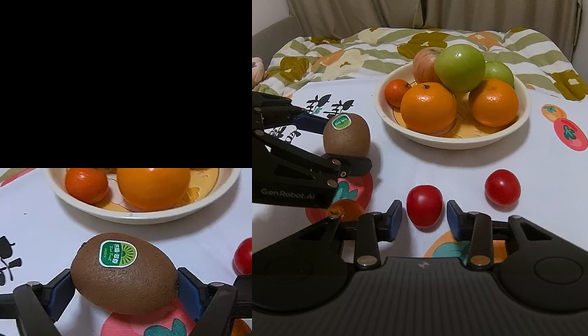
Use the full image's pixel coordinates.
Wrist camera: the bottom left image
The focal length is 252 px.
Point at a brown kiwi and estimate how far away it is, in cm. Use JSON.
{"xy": [124, 278], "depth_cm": 13.1}
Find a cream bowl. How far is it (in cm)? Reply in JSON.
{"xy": [230, 171], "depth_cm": 21.4}
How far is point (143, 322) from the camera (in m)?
0.167
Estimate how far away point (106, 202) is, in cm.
23.1
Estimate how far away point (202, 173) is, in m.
0.246
